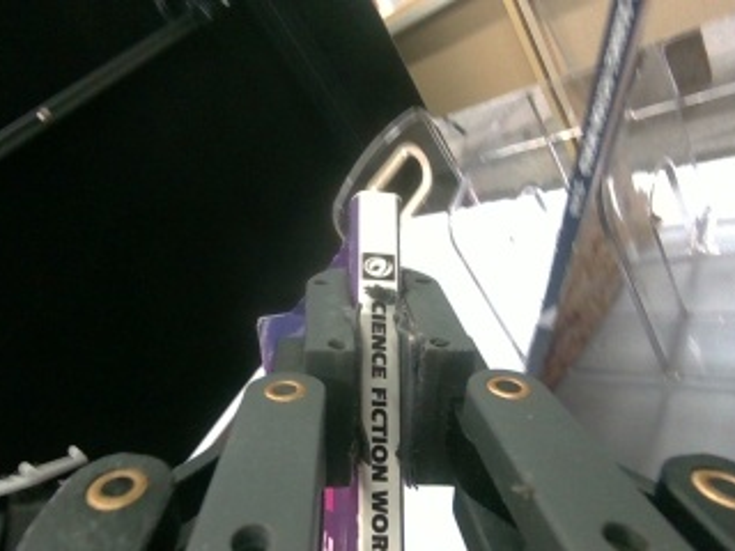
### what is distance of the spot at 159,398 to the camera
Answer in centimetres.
123.9 centimetres

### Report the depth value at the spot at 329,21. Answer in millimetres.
1369 millimetres

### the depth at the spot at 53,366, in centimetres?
107.3 centimetres

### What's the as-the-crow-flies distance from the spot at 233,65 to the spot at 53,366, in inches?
36.0 inches

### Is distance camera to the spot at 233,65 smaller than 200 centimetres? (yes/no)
yes

